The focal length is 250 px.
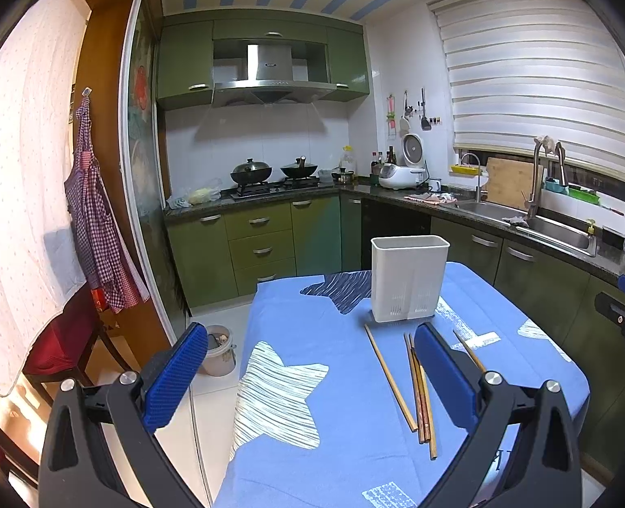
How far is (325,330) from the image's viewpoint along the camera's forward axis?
466 millimetres

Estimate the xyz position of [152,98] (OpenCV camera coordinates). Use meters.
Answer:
(-1.109, -1.080, 1.219)

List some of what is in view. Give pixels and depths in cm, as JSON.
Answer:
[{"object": "tabletop", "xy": [312, 355], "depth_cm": 40.3}, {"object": "utensil holder", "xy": [409, 278], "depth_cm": 43.2}]

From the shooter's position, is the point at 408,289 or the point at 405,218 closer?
the point at 408,289

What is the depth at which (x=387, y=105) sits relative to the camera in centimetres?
183.5

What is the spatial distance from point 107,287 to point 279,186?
1452 mm

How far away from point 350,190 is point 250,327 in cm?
143.9

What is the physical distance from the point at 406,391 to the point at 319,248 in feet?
5.491

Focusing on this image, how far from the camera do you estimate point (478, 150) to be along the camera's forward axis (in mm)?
1301

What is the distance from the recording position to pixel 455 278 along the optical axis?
60.3cm

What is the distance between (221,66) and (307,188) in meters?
1.396

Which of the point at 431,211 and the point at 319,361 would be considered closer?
the point at 319,361

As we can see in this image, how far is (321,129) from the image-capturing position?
2.206m

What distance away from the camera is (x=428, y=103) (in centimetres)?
146.8

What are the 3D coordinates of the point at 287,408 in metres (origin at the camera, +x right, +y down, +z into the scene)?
(-0.035, 0.217, 0.303)

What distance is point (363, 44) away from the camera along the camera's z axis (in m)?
1.662

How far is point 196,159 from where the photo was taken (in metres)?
1.841

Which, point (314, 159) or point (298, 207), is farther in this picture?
point (314, 159)
